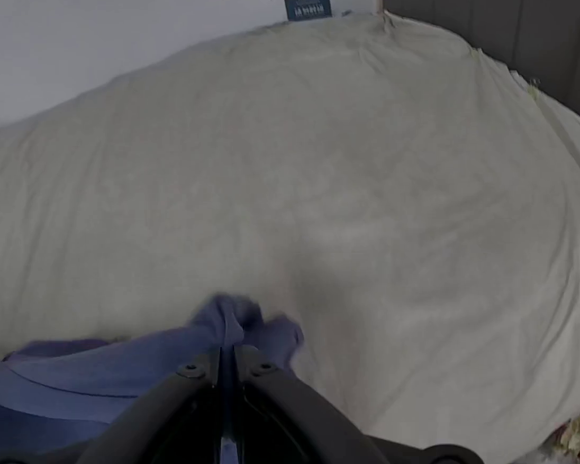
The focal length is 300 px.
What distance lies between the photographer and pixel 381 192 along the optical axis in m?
0.364

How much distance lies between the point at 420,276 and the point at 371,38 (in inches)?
26.81

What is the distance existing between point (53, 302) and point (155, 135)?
35.1 centimetres

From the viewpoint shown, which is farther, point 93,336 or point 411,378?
point 93,336

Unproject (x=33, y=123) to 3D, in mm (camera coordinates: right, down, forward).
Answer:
(-887, -386, 740)

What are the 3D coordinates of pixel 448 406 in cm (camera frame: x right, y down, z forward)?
(14.2, 14.7, 21.2)

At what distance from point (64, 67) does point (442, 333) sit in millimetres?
1331

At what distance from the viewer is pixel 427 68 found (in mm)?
548

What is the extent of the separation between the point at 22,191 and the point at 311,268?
2.000 feet

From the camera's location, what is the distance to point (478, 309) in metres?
0.261

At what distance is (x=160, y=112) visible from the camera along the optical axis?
567mm

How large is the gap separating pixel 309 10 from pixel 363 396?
1205 millimetres

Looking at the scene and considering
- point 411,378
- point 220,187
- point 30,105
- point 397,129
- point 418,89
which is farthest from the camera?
point 30,105

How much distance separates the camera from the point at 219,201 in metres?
0.376

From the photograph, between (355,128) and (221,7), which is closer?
(355,128)

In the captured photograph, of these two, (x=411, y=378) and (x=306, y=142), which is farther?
(x=306, y=142)

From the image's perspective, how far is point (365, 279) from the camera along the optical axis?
0.297 m

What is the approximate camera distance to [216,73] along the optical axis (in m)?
0.663

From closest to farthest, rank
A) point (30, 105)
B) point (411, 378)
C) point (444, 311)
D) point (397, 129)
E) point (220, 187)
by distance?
point (411, 378), point (444, 311), point (220, 187), point (397, 129), point (30, 105)

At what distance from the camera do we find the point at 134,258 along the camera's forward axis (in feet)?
1.082

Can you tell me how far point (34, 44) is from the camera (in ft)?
2.227

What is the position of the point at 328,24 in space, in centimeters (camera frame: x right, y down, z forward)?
(15.4, -66.7, 83.1)

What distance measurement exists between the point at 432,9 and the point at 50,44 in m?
1.297
